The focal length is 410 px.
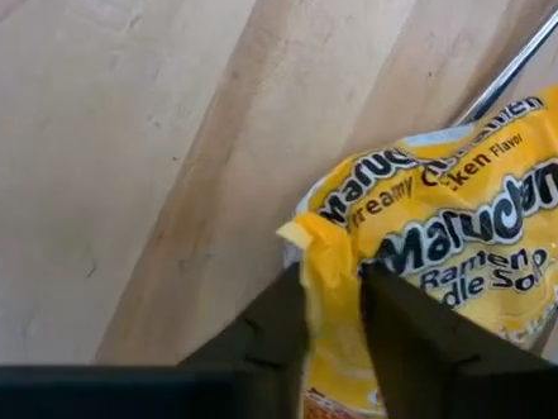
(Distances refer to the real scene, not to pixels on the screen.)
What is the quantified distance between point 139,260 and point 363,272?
5.5 centimetres

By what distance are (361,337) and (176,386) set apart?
0.068m

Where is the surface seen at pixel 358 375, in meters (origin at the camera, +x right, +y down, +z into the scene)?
(0.020, 0.041, 0.100)

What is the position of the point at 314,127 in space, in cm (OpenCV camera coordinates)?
(1.0, -2.3, 11.6)

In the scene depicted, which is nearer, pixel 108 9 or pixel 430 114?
pixel 108 9

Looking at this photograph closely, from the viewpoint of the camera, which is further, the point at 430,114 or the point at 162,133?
the point at 430,114

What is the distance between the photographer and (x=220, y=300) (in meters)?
0.121

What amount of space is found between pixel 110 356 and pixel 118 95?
6.6 cm

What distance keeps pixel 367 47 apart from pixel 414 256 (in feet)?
0.198

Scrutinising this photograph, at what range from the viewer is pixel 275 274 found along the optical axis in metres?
0.129

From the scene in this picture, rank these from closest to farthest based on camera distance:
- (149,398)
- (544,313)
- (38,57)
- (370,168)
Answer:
(149,398)
(38,57)
(370,168)
(544,313)

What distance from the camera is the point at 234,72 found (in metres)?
0.097

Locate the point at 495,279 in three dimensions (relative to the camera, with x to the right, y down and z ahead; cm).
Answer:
(6.3, 2.0, 11.7)

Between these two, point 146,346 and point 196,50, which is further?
point 146,346

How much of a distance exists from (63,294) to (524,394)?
0.299 ft

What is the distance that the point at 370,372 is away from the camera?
10.0 cm

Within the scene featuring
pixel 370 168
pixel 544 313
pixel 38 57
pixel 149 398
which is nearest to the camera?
pixel 149 398

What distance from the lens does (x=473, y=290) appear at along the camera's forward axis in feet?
0.378

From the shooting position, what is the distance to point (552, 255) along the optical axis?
0.123 metres

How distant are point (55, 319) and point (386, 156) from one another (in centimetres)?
9.0

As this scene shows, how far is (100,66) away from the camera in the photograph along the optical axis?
0.267 ft

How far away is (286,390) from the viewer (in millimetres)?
67

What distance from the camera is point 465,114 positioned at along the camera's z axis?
150 mm
